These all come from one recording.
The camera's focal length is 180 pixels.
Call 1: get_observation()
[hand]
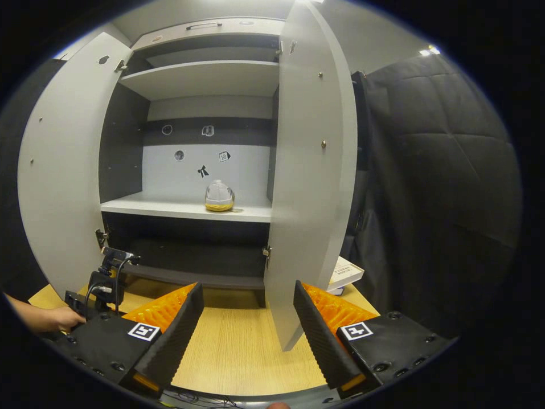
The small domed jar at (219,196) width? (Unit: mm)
about 66mm
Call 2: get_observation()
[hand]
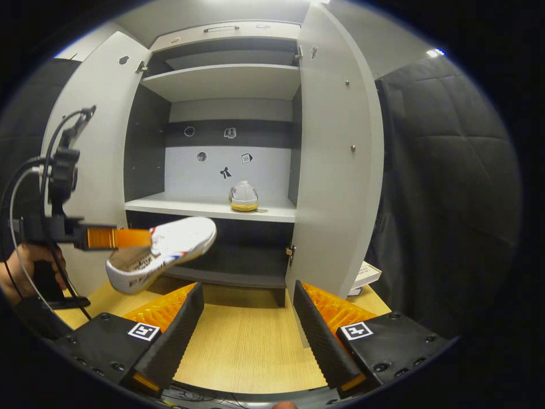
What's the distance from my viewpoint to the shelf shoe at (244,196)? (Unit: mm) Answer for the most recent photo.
about 413mm
